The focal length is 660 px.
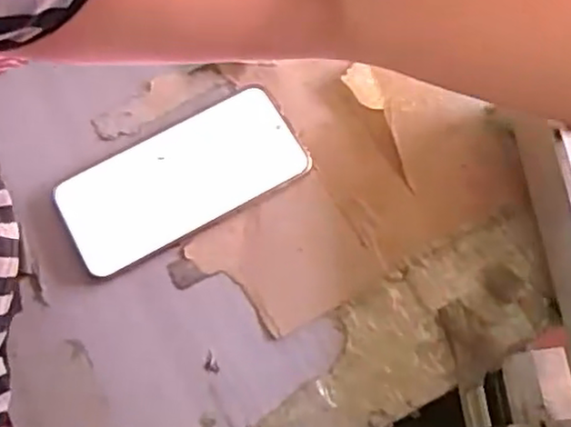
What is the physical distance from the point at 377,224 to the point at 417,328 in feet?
0.225

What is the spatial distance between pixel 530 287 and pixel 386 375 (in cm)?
10.4

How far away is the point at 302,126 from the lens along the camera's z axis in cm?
44.7

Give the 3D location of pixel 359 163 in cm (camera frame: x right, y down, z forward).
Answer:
(4.8, -3.2, 43.4)

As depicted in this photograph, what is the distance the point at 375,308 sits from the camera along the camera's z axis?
403 millimetres

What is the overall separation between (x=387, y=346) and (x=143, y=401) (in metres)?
0.148

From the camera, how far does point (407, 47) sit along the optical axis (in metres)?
0.231

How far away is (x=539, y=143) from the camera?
1.424 ft

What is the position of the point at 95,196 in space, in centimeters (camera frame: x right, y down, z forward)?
(-12.1, -1.1, 41.7)

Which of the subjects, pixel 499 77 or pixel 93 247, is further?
pixel 93 247

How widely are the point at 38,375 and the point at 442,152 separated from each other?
0.290 m

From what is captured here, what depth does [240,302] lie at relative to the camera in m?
0.404

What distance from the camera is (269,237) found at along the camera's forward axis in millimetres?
417

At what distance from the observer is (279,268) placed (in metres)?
0.411

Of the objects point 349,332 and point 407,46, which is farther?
point 349,332

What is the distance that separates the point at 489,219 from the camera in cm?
42.4

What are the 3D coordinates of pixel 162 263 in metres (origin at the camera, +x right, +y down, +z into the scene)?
(-0.077, 0.031, 0.411)

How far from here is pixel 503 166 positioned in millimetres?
437

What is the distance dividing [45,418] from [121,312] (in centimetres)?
7.4

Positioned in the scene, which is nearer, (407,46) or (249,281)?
(407,46)

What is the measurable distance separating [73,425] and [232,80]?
9.63 inches
